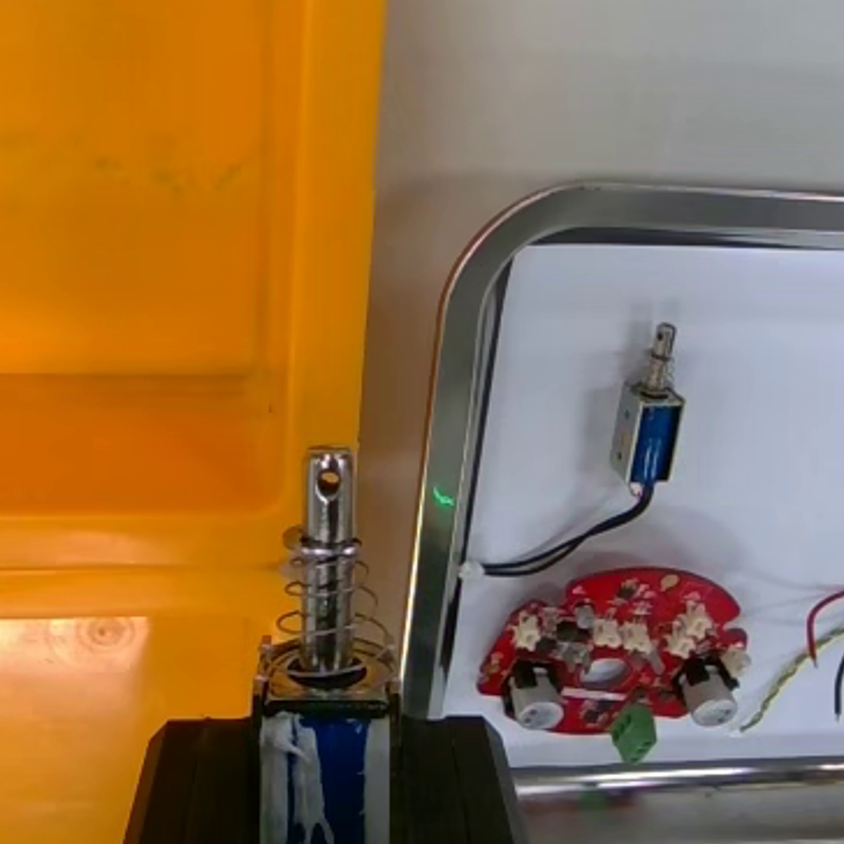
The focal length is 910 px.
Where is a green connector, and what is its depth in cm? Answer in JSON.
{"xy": [636, 733], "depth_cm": 33.0}
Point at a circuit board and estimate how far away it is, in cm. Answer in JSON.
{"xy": [606, 645], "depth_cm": 30.8}
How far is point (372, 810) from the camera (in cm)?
9.2
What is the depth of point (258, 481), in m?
0.228
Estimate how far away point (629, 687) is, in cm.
32.9
